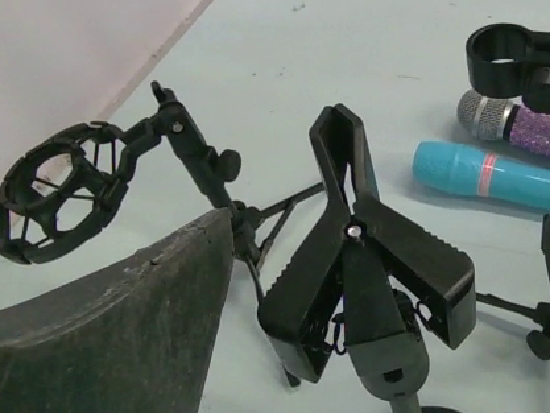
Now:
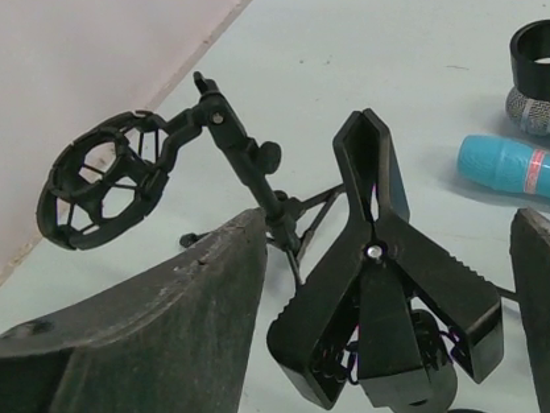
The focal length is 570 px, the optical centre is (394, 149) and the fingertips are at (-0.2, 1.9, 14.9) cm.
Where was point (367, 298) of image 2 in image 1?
[349, 274]
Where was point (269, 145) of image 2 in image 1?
[229, 153]
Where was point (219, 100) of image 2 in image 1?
[178, 109]
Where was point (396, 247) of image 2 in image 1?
[375, 225]
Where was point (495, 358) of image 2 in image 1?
[468, 325]
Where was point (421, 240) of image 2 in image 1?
[397, 218]
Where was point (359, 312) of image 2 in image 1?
[342, 287]
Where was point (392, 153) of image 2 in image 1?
[365, 142]
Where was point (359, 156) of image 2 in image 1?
[332, 148]
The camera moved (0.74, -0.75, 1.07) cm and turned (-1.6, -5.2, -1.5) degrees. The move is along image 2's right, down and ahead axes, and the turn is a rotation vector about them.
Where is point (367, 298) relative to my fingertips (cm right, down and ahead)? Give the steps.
Match in image 1: (349, 274)
Lens distortion: small
Corrected for the turn = (349, 274) rotated by (1.6, 5.2, 1.5) degrees = (398, 256)
Parallax in y = 256 - 298 = -42 px
Pixels from centre = 256 - 149 = 107 px
Depth = (focal length * move down - pixels from centre * move ahead) / parallax = (570 * (-0.75) - 107 * 1.07) / (-42) = (-427.5 - 114.49) / (-42) = -541.99 / (-42) = 12.9 cm
Right of the camera = (x - centre x) * depth / focal length = (367 - 394) * 12.9 / 570 = -0.6 cm
Down from the camera = (y - centre y) * depth / focal length = (298 - 149) * 12.9 / 570 = 3.4 cm
From the fingertips = (right, down, depth) - fingertips = (-0.6, 3.4, 12.9) - (-0.2, 1.9, 14.9) = (-0.4, 1.5, -2.0) cm
If I closed now, would that point be between the fingertips? yes
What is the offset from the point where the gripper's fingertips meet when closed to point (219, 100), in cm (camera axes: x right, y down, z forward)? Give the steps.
Match in image 1: (178, 109)
Lens distortion: small
Corrected for the turn = (178, 109) rotated by (1.6, 5.2, 1.5) degrees = (236, 90)
Parallax in x = 236 - 219 = 17 px
Pixels from centre = 236 - 394 = -158 px
Depth = (focal length * move right - pixels from centre * move ahead) / parallax = (570 * 0.74 - (-158) * 1.07) / 17 = (421.8 - (-169.06)) / 17 = 590.86 / 17 = 34.8 cm
Right of the camera = (x - centre x) * depth / focal length = (219 - 394) * 34.8 / 570 = -10.7 cm
Down from the camera = (y - centre y) * depth / focal length = (100 - 149) * 34.8 / 570 = -3.0 cm
From the fingertips = (right, down, depth) - fingertips = (-10.7, -3.0, 34.8) - (-0.2, 1.9, 14.9) = (-10.5, -4.9, 19.9) cm
If I closed now, would that point be between the fingertips? no
